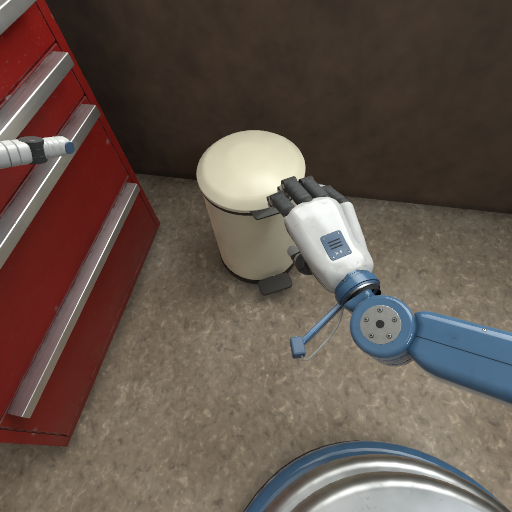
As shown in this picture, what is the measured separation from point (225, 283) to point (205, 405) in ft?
1.12

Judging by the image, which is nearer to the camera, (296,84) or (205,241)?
(296,84)

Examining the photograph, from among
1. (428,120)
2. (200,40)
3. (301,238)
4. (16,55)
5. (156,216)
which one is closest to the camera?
(301,238)

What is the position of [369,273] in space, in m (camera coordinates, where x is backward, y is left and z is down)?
(-0.473, -0.157, 0.024)

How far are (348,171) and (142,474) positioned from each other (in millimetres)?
994

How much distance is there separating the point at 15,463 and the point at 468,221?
142.4 centimetres

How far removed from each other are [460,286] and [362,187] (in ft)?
1.37

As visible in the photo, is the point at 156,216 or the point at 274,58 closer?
the point at 274,58

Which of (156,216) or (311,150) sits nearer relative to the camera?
(311,150)

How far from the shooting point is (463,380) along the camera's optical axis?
359 mm

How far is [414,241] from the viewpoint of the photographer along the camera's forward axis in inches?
42.01

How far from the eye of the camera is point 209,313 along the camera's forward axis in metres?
0.99

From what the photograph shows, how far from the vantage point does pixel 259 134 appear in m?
0.81

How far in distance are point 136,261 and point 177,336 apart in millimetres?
266

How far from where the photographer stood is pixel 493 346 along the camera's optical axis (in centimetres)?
35.6

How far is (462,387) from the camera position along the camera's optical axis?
374mm

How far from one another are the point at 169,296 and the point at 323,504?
2.226ft

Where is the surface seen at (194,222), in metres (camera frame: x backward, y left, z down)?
(-1.162, 0.209, -0.114)

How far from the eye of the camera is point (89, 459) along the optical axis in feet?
2.69

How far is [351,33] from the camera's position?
74.0cm

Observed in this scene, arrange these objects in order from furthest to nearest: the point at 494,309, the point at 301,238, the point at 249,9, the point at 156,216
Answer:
1. the point at 156,216
2. the point at 494,309
3. the point at 249,9
4. the point at 301,238

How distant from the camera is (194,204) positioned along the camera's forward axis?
120.3cm

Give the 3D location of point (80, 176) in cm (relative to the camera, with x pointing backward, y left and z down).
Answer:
(-75.0, 38.4, -17.4)
